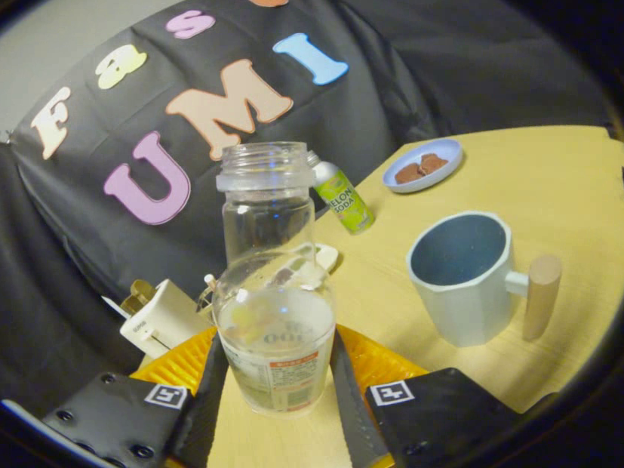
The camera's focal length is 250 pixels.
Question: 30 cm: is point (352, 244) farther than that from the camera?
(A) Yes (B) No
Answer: (A)

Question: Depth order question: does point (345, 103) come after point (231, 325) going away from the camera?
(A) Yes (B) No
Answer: (A)

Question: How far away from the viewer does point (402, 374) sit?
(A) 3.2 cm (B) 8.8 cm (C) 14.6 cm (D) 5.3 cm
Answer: (B)

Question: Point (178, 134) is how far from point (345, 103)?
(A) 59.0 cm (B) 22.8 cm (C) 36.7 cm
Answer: (A)

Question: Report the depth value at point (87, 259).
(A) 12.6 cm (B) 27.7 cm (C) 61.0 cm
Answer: (C)

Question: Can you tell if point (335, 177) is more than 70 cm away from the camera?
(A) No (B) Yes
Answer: (A)

